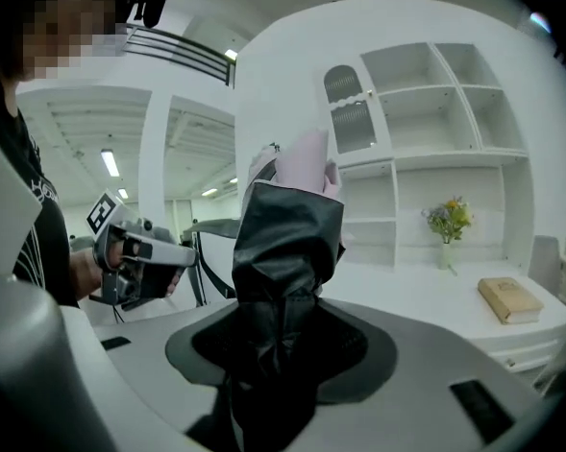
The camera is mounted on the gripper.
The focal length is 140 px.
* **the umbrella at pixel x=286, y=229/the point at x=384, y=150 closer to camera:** umbrella at pixel x=286, y=229
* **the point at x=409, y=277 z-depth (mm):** 516
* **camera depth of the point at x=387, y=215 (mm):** 760
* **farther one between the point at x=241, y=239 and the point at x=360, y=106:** point at x=360, y=106
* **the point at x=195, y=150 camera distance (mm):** 2371
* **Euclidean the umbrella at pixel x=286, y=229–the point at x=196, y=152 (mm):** 3288
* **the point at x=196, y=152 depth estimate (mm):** 2453
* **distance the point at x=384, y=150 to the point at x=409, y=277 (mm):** 579
